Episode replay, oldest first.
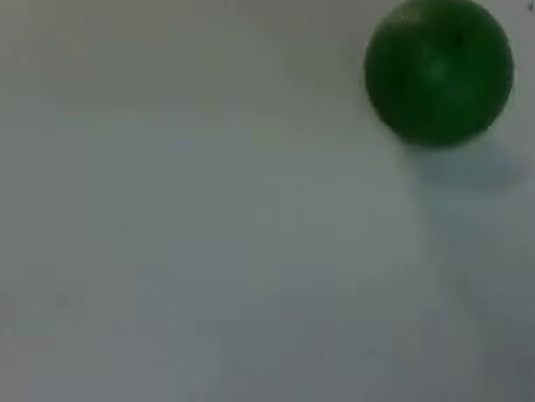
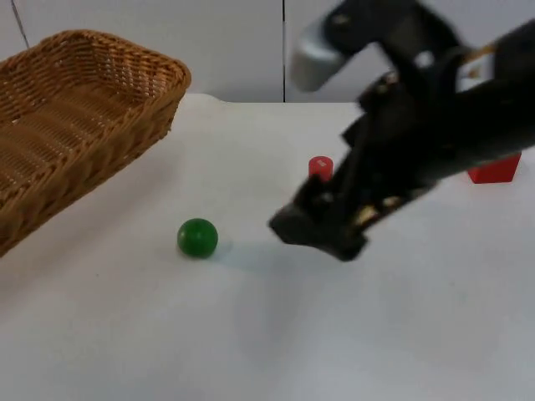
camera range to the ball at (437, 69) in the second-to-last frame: 30.6 cm.
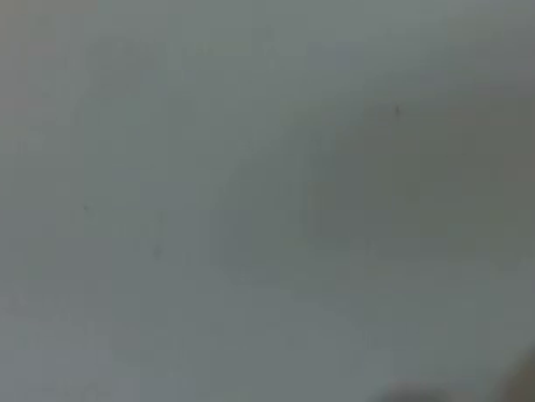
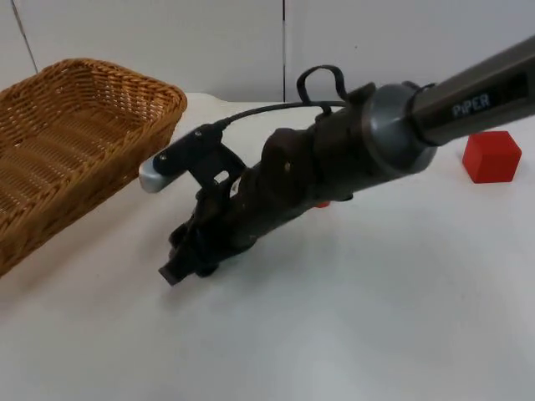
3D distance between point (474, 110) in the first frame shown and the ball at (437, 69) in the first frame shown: 1.7 cm.
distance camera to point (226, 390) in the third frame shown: 12.8 cm.
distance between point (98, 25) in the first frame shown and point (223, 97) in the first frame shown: 4.7 cm.
